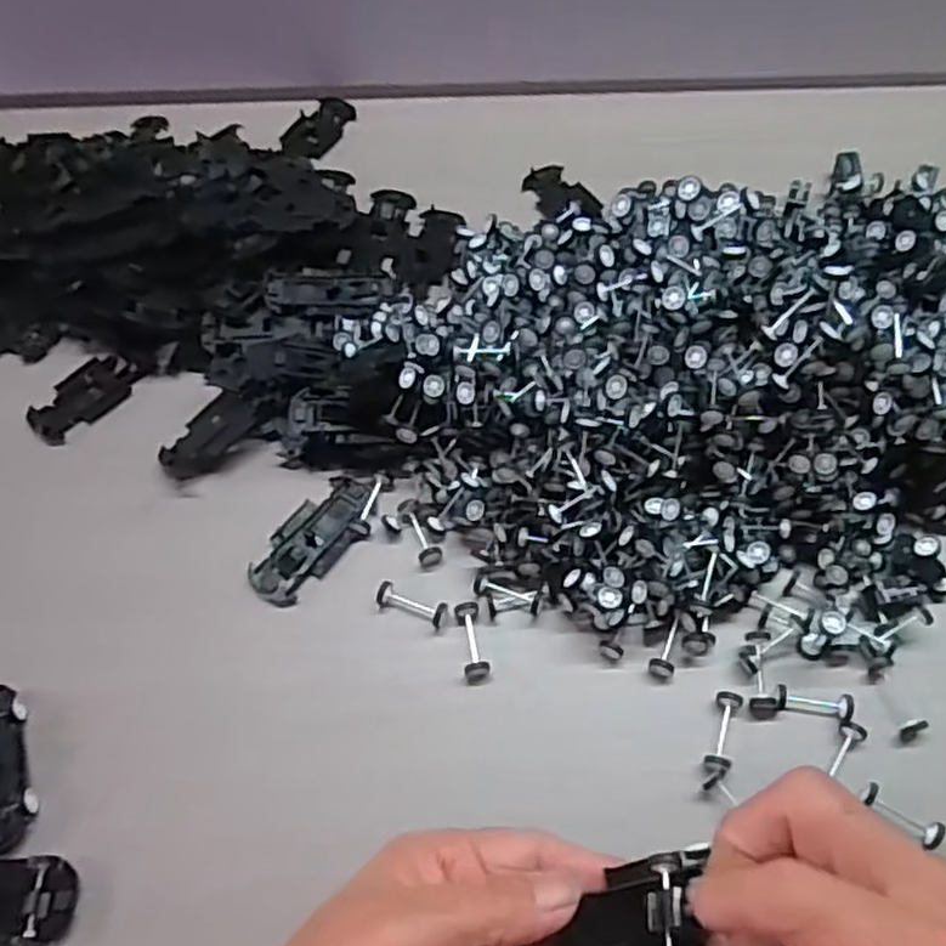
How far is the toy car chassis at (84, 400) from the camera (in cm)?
40.1
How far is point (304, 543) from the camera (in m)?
0.361
